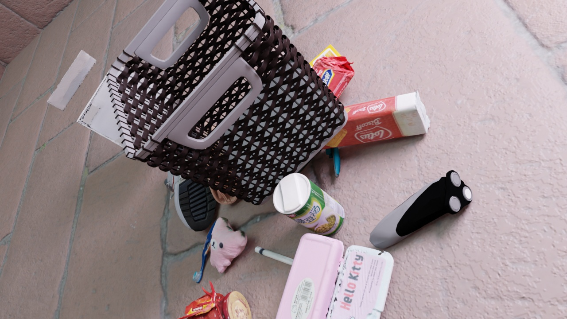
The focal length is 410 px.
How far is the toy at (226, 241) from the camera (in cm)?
77.8
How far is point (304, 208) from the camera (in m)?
0.623
